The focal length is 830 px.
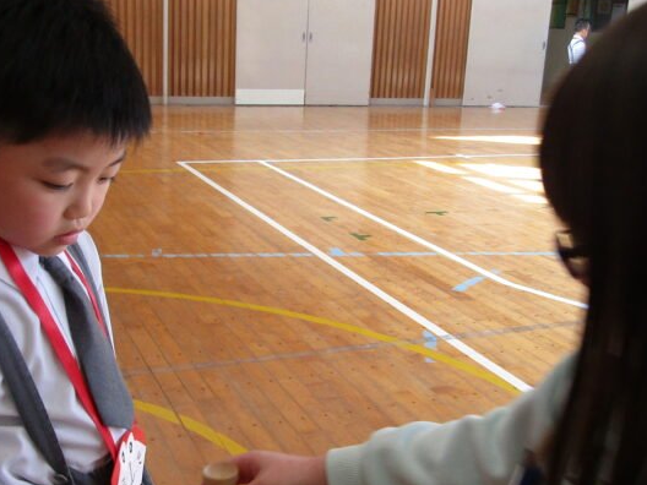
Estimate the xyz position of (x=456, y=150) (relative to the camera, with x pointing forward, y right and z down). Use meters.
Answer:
(10.15, 1.60, -1.12)

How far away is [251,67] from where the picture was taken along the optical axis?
1381 cm

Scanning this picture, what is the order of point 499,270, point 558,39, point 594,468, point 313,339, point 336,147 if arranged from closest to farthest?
point 594,468
point 313,339
point 499,270
point 336,147
point 558,39

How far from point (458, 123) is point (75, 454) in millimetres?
12393

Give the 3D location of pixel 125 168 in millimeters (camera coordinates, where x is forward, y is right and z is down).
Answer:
(7743, -1852, -691)

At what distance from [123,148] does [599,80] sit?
0.68m

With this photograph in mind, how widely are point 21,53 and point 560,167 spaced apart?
687 mm

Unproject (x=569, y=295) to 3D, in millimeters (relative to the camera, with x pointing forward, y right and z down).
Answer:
(4787, 1400, 306)

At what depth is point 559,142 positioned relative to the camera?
65 centimetres

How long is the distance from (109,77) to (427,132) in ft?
35.7

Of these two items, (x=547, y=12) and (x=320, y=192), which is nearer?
(x=320, y=192)

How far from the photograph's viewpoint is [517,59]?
15.6 m

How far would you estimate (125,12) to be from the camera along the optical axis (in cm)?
1265

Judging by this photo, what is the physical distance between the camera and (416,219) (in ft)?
21.0

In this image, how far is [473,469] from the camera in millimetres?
977

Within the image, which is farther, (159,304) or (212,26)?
(212,26)

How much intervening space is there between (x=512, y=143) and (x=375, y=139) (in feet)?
5.87

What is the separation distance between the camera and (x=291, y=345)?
3.73m

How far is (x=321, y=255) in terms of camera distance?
17.2 ft

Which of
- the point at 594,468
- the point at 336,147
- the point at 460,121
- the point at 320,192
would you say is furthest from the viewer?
the point at 460,121

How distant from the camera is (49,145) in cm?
101

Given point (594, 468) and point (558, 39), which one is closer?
point (594, 468)

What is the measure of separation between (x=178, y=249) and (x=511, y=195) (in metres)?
3.54
